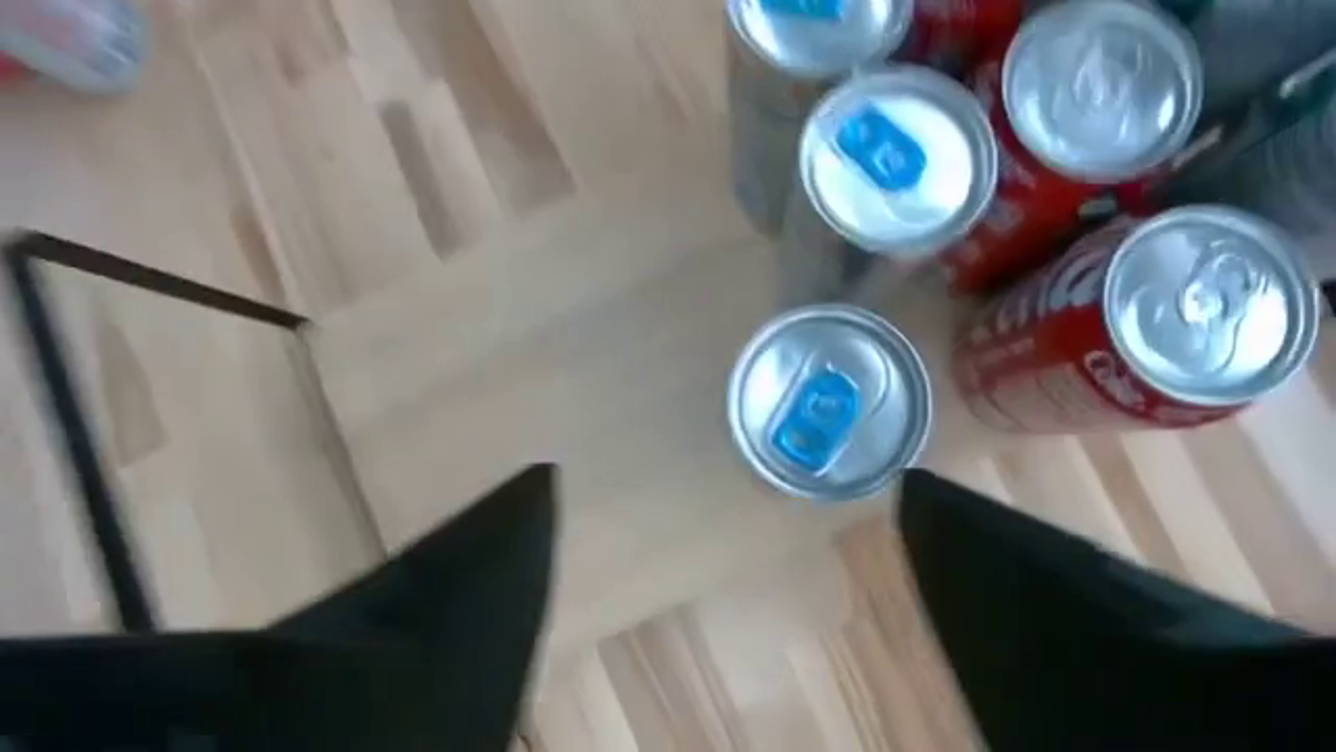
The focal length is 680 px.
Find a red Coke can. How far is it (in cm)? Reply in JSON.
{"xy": [1088, 92], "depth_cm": 18.8}
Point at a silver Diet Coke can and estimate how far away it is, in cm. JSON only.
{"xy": [898, 147], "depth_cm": 18.0}
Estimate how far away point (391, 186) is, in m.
0.384
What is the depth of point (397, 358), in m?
0.327
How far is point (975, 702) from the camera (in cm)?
8.5
